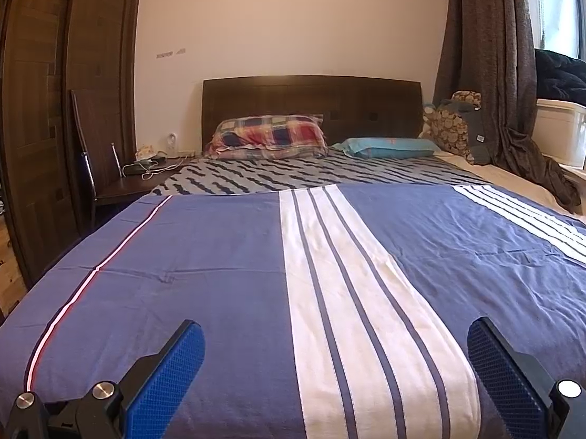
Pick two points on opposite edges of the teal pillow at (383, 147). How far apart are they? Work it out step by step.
Actual span ≈ 59.2 cm
Edge pixels: (336, 147), (436, 148)
Span in the image = √((436 − 336)² + (148 − 147)²) = 100 px
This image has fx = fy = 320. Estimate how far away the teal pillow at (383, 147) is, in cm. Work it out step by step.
Depth = focal length × actual span ÷ span in the image = 320 × 59.2 ÷ 100 = 189.4 cm
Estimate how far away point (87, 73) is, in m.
1.201
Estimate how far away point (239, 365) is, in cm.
33.9
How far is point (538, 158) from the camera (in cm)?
131.3
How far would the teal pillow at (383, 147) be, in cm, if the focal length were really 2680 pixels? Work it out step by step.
Depth = focal length × actual span ÷ span in the image = 2680 × 59.2 ÷ 100 = 1586.6 cm
